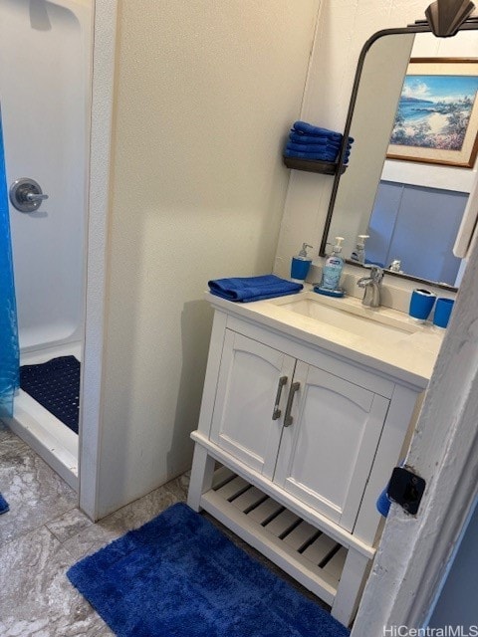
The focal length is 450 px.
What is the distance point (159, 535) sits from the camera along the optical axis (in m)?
1.57

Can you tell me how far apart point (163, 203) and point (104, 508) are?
1075mm

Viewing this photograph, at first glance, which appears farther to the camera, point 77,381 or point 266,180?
point 77,381

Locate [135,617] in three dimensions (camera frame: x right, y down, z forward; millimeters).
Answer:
(-291, 845, 1278)

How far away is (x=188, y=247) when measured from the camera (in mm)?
1555

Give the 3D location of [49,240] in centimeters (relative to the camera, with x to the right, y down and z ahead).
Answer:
(-107, -44, 256)

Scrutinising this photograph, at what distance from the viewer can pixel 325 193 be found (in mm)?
1771

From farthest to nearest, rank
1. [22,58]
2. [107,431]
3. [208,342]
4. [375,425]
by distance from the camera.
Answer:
1. [22,58]
2. [208,342]
3. [107,431]
4. [375,425]

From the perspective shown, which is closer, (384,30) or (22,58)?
(384,30)

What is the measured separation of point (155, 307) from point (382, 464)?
2.79 ft

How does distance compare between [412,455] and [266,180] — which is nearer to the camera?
[412,455]

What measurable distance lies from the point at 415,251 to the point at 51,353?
2.07 m

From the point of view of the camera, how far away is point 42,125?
2361 millimetres

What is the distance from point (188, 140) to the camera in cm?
142

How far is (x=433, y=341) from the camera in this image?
4.47 ft

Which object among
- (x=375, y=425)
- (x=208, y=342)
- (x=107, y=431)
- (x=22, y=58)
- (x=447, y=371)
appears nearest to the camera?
(x=447, y=371)

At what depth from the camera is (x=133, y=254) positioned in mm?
1387

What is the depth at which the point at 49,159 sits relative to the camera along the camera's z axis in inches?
95.8

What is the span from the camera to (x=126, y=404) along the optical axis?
5.05ft

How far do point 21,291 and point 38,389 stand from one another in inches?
24.3

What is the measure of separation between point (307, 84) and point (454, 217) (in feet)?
2.56

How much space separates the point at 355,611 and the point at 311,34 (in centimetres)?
196

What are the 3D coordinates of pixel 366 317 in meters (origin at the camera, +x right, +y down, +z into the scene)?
(0.45, -0.01, 1.60)
